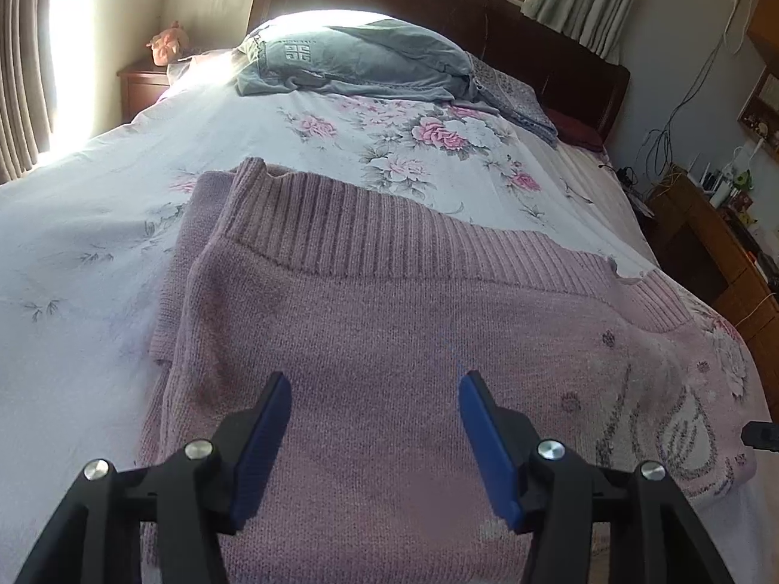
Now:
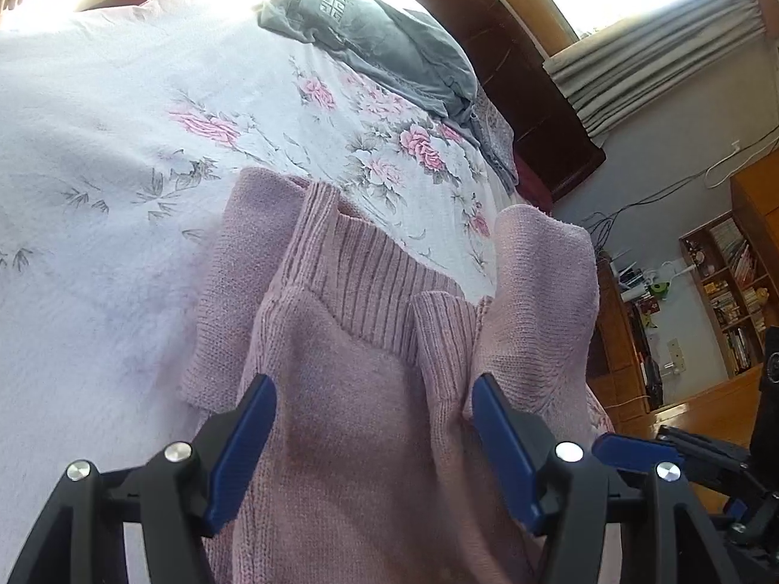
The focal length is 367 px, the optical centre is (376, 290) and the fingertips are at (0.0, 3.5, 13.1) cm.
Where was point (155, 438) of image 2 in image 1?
[134, 395]
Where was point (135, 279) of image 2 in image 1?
[130, 293]
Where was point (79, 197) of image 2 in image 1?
[90, 257]
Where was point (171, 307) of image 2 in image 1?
[152, 301]
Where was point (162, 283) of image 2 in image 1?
[147, 288]
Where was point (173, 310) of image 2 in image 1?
[154, 302]
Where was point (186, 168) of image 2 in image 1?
[172, 212]
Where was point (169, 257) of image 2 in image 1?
[153, 270]
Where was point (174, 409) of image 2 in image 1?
[151, 372]
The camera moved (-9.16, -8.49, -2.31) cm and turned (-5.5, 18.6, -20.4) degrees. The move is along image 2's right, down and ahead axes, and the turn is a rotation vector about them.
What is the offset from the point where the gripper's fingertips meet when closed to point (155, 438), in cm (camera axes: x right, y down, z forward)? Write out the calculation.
Match in image 1: (134, 395)
Lens distortion: too large to triangulate
Depth: about 14.2 cm
Right of the camera: about -10.6 cm
Down from the camera: about 7.1 cm
From the fingertips = (right, down, depth) - fingertips = (-10.6, 7.1, 14.2) - (0.0, 3.5, 13.1) = (-10.6, 3.6, 1.1) cm
Between the fingers? no
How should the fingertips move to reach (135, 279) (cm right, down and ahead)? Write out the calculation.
Match in image 1: (130, 293)
Lens distortion: too large to triangulate
Depth: about 18.0 cm
Right of the camera: about -14.0 cm
Down from the camera: about -0.6 cm
From the fingertips = (right, down, depth) - fingertips = (-14.0, -0.6, 18.0) - (0.0, 3.5, 13.1) = (-14.0, -4.1, 4.9) cm
Between the fingers? no
